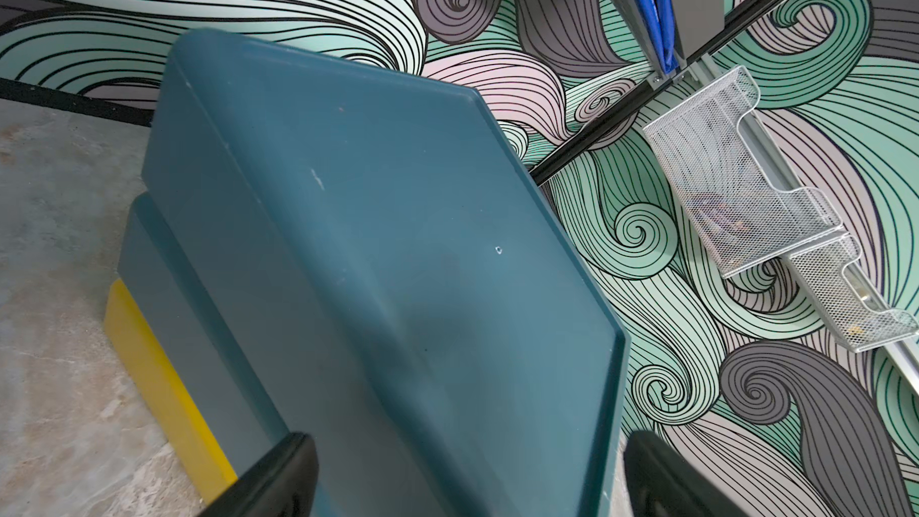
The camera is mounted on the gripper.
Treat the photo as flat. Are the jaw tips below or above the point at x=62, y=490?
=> above
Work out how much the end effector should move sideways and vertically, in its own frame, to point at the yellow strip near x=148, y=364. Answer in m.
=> 0.190 m left, 0.057 m down
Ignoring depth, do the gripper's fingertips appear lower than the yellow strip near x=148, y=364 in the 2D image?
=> yes
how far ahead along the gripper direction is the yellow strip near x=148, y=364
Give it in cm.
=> 8.8 cm
